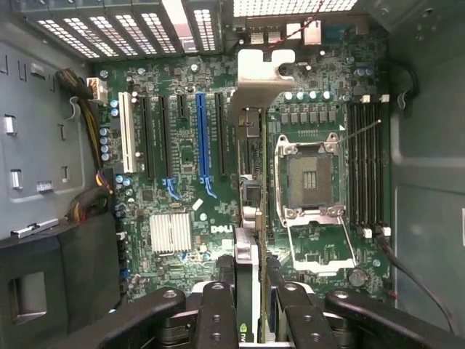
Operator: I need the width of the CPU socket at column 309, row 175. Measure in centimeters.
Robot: Looks like 7.6 centimeters.
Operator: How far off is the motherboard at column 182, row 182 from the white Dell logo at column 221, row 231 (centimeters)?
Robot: Approximately 7.0 centimeters.
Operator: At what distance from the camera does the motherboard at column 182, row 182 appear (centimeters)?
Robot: The depth is 32.0 centimeters.
